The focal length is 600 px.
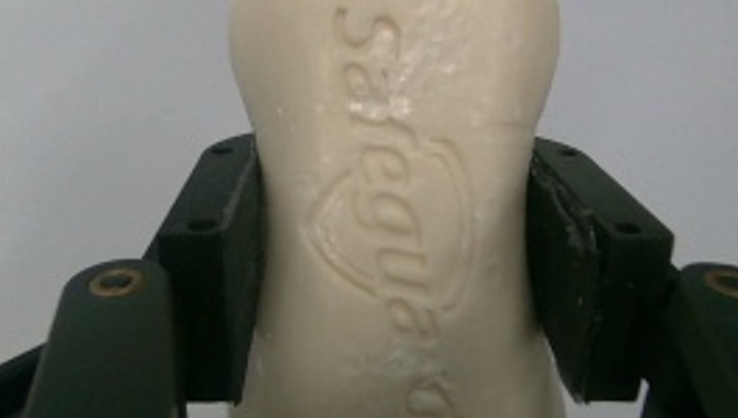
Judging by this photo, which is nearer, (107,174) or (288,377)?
(288,377)

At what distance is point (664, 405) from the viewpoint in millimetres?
73

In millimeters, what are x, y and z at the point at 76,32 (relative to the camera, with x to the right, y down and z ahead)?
(-95, -58, 191)

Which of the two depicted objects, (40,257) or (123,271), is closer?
(123,271)

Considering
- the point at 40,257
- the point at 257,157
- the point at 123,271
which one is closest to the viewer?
the point at 123,271

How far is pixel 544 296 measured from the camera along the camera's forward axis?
87 mm

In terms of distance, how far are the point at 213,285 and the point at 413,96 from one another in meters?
0.034

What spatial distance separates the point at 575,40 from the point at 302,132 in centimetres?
14.8

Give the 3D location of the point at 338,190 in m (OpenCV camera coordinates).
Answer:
(-0.004, -0.002, 0.078)

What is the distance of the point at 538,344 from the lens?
8.8 centimetres

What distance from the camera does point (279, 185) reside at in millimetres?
82

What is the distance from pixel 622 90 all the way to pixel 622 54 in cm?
1.3

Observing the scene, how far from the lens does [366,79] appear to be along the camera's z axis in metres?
0.076

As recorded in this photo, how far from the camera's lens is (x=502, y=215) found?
0.271ft

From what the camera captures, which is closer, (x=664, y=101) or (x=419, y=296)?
(x=419, y=296)

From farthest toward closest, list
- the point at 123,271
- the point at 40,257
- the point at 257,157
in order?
the point at 40,257 > the point at 257,157 > the point at 123,271

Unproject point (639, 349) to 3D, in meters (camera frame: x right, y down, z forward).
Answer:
(0.034, 0.018, 0.078)

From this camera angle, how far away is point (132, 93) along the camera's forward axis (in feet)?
0.612

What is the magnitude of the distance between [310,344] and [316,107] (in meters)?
0.031

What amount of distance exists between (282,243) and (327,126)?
18 mm

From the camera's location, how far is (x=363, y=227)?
0.256 ft

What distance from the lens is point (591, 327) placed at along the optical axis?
0.251ft

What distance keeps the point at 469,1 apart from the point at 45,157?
15.4 cm
